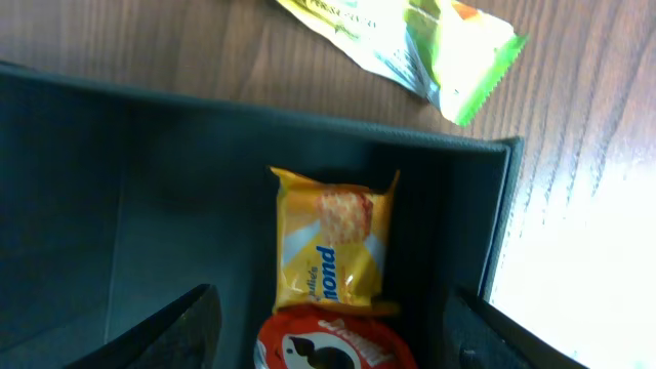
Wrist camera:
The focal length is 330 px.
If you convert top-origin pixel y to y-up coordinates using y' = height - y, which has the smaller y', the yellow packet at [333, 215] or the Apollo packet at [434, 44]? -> the yellow packet
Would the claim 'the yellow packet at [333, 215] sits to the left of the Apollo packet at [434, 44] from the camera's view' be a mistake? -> no
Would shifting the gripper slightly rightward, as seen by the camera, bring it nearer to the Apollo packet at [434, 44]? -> yes
